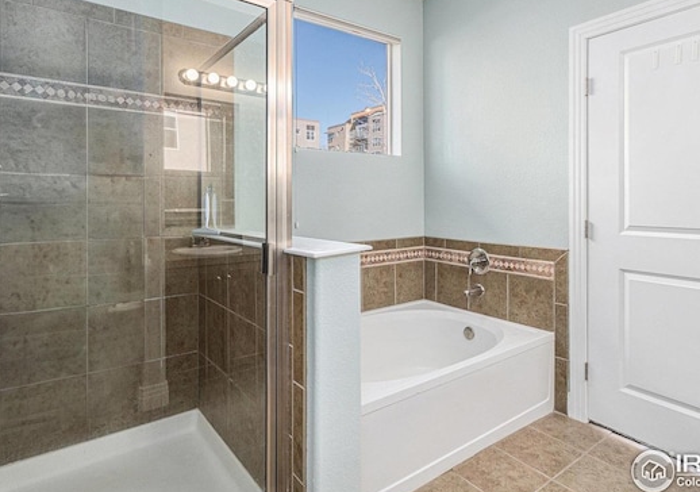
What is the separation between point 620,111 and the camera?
194 centimetres

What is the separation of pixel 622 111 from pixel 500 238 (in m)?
0.91

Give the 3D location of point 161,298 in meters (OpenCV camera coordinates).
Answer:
(-0.65, 0.18, 1.50)

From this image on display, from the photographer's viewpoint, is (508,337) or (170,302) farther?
(508,337)

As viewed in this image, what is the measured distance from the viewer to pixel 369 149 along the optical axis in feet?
9.14

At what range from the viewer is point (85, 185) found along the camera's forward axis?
4.53 feet

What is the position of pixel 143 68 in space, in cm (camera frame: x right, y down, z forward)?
(-67, -58, 139)

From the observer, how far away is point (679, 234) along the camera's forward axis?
1791mm

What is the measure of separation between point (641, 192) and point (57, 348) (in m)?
2.38

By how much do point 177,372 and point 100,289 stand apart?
1.29 feet

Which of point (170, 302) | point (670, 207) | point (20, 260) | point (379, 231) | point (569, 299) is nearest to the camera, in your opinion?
point (20, 260)

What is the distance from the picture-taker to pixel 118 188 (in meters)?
1.40

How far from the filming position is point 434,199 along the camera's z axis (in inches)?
115

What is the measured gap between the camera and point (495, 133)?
2.50m

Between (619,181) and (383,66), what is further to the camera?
(383,66)

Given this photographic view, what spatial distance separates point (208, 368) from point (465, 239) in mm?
1758

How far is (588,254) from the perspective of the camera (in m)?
2.12

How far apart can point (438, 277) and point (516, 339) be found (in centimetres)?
81

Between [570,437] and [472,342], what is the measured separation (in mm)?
683

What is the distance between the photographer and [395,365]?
2665mm

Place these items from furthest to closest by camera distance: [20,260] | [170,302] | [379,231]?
[379,231] → [170,302] → [20,260]

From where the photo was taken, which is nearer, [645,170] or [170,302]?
[170,302]

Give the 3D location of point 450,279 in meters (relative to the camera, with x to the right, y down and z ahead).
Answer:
(0.67, 0.22, 2.82)
